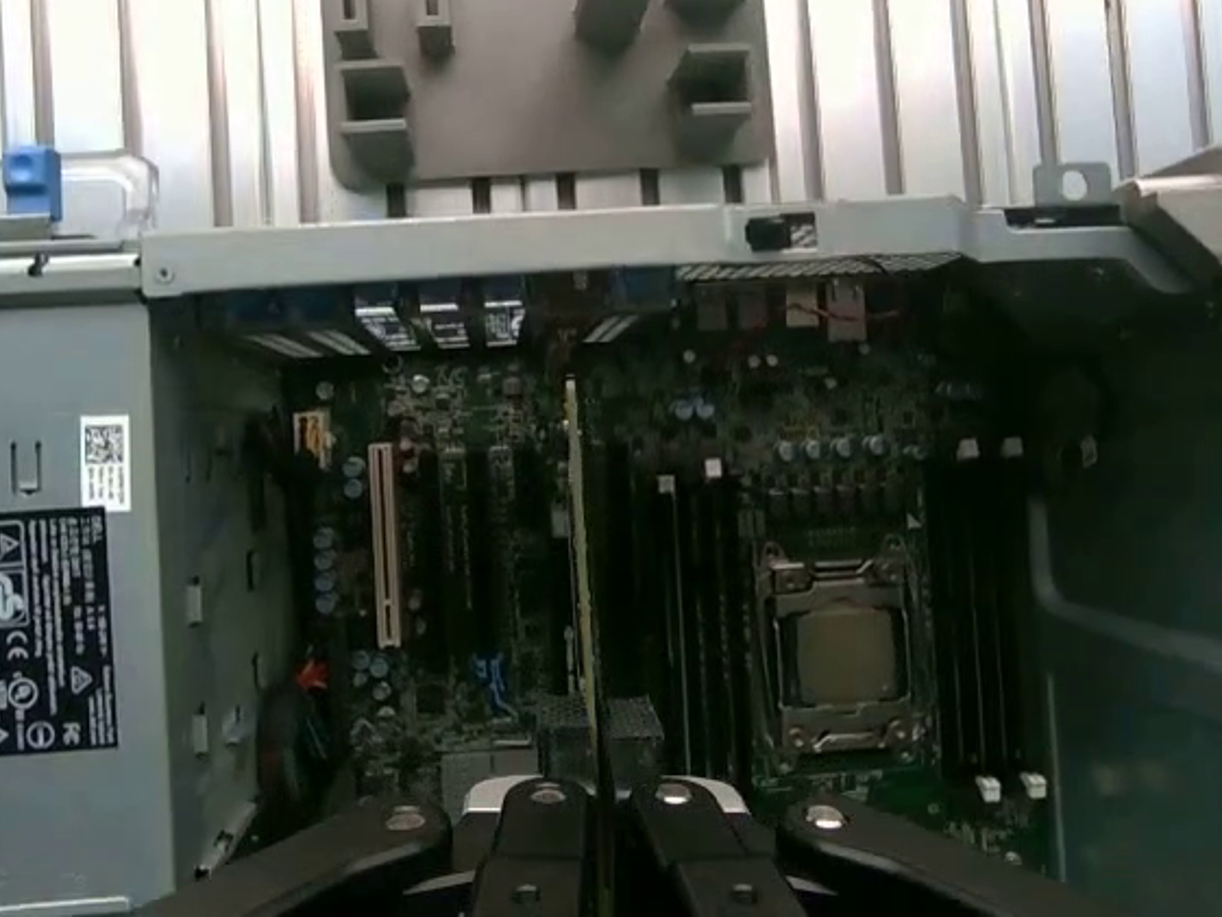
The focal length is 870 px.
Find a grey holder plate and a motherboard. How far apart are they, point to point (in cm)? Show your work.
Grey holder plate: at (462, 77), depth ~ 39.7 cm
Motherboard: at (787, 552), depth ~ 38.4 cm
Gap across the image ~ 26.1 cm
Depth gap = 39.7 - 38.4 = 1.3 cm
Straight-line distance = sqrt(gap across the image**2 + depth gap**2) = sqrt(26.1**2 + 1.3**2) = 26.1 cm
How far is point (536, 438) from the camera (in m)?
0.382
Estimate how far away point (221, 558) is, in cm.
28.4
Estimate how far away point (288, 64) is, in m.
0.399
